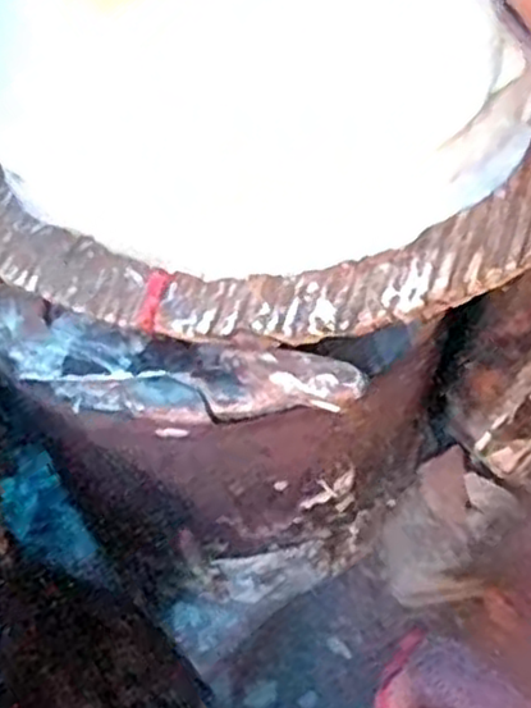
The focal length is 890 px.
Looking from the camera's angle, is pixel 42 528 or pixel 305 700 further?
pixel 305 700

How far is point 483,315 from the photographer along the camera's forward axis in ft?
2.534

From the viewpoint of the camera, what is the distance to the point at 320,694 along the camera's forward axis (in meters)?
1.244

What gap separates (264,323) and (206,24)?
0.213m

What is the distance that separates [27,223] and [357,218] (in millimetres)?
212

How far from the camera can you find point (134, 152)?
57.0 cm

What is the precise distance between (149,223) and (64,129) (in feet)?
0.278

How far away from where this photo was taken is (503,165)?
0.545 m

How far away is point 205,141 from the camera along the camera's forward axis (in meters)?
0.579

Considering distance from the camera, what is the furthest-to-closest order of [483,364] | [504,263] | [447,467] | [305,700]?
[305,700] > [447,467] > [483,364] > [504,263]

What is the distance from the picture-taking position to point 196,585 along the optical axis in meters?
0.823

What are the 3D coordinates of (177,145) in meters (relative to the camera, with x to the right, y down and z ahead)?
(-0.057, -0.135, 0.575)

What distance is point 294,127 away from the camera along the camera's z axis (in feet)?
1.886

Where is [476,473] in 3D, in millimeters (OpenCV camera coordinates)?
(222, 125, 932)

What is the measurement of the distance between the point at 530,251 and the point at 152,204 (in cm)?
23.3

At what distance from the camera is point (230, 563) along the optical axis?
0.747 metres

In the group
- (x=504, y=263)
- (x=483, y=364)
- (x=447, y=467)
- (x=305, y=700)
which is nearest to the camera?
(x=504, y=263)

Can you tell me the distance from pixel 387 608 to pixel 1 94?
0.929 meters

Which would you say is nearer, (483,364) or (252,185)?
(252,185)

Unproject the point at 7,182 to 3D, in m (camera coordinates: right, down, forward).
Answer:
(-0.166, -0.110, 0.578)

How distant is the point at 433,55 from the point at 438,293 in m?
0.155

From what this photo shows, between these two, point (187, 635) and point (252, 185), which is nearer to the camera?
point (252, 185)

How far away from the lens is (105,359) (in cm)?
56.2
